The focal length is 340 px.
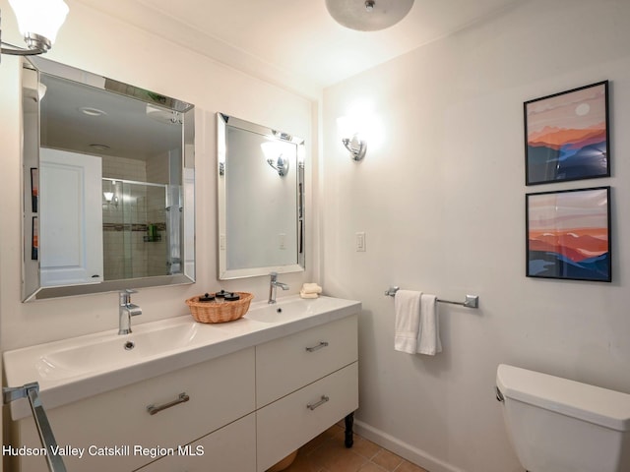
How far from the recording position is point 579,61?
1376 mm

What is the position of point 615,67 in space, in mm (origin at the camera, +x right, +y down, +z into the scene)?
(1159, -651, 1300)

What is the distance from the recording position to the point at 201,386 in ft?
4.13

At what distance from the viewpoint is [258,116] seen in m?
2.06

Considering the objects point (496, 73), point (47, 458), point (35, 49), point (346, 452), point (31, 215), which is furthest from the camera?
point (346, 452)

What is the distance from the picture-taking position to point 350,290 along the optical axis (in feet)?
7.25

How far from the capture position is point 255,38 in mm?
1777

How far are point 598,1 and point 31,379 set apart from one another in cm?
241

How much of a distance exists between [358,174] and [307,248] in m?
0.62

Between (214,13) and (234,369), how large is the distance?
1.60m

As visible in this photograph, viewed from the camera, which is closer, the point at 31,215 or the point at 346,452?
the point at 31,215

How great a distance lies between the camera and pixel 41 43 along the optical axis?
1.01 metres

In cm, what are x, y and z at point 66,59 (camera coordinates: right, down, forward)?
(-100, -71, 136)

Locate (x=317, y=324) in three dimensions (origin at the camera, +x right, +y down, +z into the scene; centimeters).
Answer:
(1, 45, 173)

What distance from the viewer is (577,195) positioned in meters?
1.36

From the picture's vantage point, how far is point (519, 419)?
1.27 meters

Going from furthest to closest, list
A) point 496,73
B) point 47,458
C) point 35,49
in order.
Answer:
point 496,73 → point 35,49 → point 47,458

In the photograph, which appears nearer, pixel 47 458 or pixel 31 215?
pixel 47 458

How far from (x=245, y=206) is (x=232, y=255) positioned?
0.30 meters

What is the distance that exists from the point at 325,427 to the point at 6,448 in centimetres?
131

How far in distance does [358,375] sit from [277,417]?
2.51 feet

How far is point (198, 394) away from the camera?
1249 mm

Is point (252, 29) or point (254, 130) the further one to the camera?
point (254, 130)
